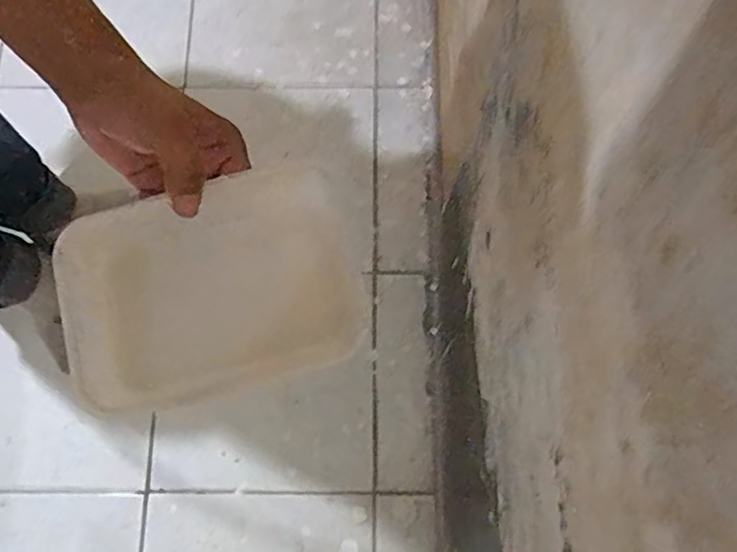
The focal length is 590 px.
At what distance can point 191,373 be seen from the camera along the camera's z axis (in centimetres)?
35.4

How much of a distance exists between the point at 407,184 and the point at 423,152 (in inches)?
2.34

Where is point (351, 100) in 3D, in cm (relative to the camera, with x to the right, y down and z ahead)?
(-2.7, -27.1, 90.5)

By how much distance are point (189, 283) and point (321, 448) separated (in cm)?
48.1

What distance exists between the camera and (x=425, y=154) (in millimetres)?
868

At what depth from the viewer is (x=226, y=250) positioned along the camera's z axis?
36.5cm

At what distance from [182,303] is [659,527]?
277mm

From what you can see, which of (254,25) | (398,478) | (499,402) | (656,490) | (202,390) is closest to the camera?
(656,490)

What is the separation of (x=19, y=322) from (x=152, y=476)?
11.09 inches

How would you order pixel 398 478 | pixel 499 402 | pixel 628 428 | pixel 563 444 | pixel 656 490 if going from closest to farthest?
pixel 656 490 → pixel 628 428 → pixel 563 444 → pixel 499 402 → pixel 398 478

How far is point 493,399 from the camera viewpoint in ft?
1.483

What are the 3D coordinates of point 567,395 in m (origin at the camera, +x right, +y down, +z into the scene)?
(0.096, 0.058, 0.284)

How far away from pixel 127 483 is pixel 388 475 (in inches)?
13.71

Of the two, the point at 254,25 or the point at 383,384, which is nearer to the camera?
the point at 383,384

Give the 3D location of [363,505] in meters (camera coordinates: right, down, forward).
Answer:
(-0.006, 0.298, 0.760)

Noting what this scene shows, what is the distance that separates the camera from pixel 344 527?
2.474ft

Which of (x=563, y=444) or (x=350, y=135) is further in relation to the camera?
(x=350, y=135)

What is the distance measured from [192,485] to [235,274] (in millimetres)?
514

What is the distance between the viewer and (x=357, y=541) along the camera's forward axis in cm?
75.0

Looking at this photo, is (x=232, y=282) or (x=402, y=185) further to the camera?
(x=402, y=185)

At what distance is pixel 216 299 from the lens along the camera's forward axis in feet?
1.191

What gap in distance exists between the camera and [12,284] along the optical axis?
0.763m

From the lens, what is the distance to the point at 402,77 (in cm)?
91.9
